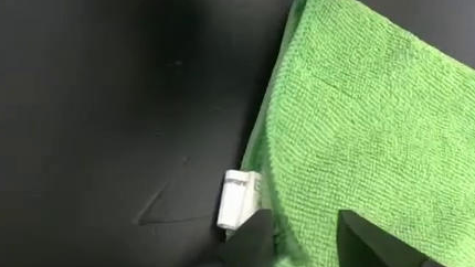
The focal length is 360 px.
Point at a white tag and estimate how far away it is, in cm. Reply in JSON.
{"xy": [235, 201], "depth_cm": 12.6}
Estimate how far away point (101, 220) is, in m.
0.11
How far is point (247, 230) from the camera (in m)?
0.09
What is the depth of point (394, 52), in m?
0.17
